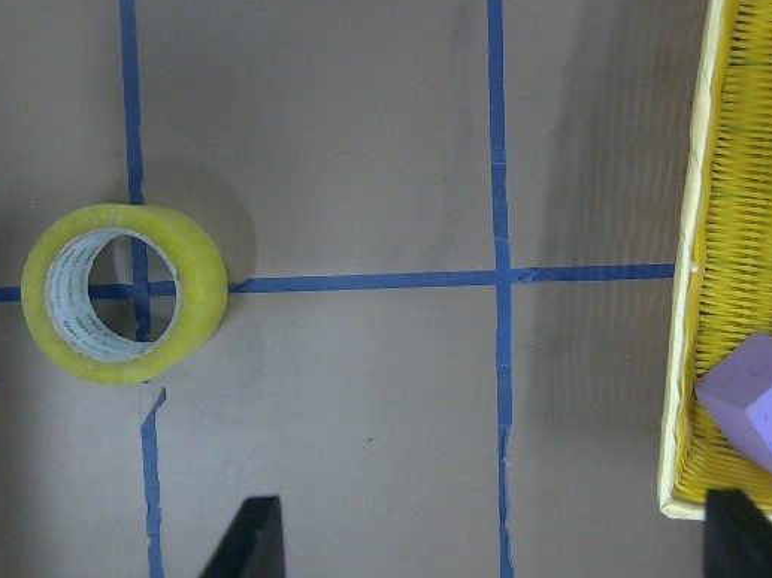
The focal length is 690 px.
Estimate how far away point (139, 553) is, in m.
0.48
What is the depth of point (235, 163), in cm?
46.2
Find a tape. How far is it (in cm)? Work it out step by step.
Location: (67, 330)
Endpoints: (123, 205), (123, 383)
Span in pixels = 383 - 205 = 178 px
True span ≈ 10.9 cm
Distance = focal length · true span / span in pixels = 690 · 10.9 / 178 = 42.3 cm
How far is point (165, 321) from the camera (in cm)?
47.0
